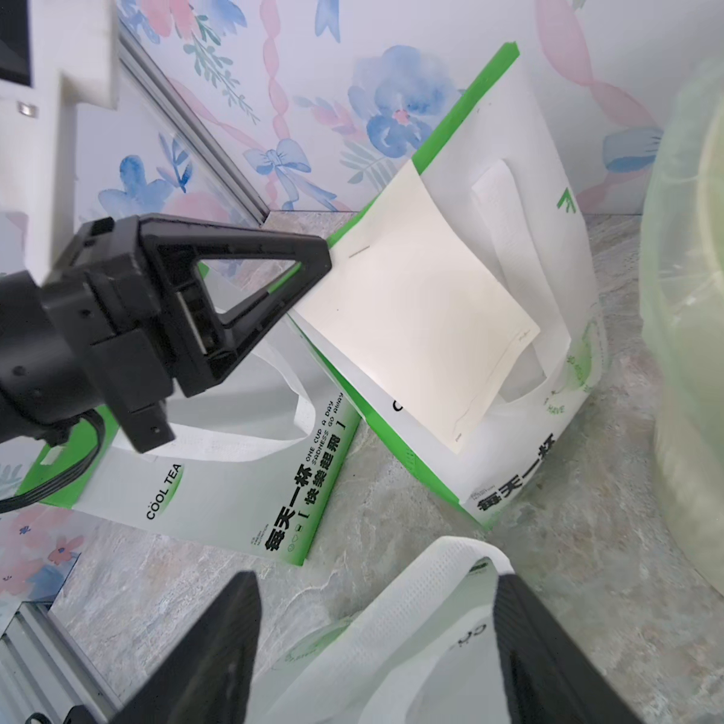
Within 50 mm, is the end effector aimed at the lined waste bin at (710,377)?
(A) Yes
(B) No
(B) No
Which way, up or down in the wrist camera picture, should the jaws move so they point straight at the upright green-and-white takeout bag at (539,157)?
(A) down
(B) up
(B) up
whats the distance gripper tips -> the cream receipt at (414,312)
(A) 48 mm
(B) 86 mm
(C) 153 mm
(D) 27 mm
(C) 153 mm
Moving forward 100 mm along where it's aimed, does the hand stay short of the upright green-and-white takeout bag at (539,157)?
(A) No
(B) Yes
(B) Yes
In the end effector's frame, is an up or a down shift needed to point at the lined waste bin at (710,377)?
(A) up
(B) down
(A) up
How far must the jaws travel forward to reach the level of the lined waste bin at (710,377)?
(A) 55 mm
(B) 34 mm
(A) 55 mm
